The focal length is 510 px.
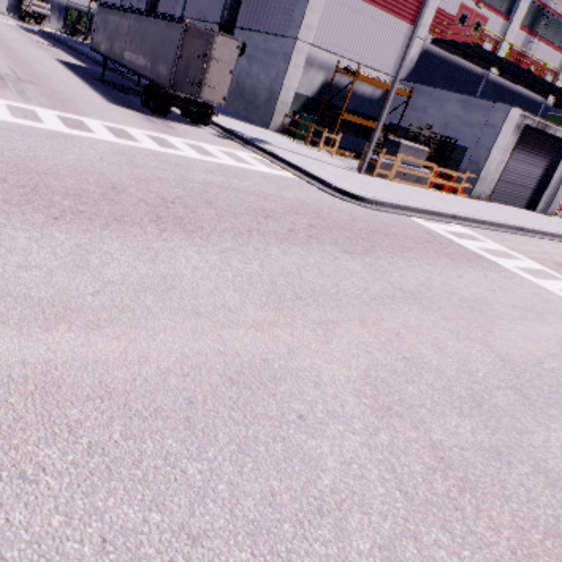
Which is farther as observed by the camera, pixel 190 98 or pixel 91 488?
pixel 190 98

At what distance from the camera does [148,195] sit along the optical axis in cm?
1015

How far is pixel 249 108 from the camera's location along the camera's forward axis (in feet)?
98.1

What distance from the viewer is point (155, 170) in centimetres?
1234

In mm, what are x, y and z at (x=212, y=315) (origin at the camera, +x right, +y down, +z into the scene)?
(-868, 426, 6320)

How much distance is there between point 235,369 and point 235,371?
29 millimetres

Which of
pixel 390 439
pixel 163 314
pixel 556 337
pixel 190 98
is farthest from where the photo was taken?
pixel 190 98

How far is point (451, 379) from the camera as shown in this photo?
695 cm

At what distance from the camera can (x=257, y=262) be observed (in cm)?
864

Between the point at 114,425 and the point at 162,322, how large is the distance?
1848 mm

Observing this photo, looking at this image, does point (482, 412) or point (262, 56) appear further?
point (262, 56)

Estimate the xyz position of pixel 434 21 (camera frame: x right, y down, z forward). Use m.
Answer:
(9.24, -15.81, 30.89)

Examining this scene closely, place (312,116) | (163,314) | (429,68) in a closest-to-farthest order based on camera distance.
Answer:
(163,314) → (312,116) → (429,68)

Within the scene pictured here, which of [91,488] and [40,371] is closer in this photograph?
[91,488]

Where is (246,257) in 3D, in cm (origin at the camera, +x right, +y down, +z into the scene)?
(-62, -42, 868)

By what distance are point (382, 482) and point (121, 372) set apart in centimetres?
253

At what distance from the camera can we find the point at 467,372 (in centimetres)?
731

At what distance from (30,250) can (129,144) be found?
28.5ft

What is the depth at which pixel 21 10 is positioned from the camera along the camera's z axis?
71.9 metres

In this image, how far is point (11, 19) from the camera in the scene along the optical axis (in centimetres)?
6275

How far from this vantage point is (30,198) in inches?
311

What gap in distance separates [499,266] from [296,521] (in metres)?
12.7

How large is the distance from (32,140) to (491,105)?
23.3 m
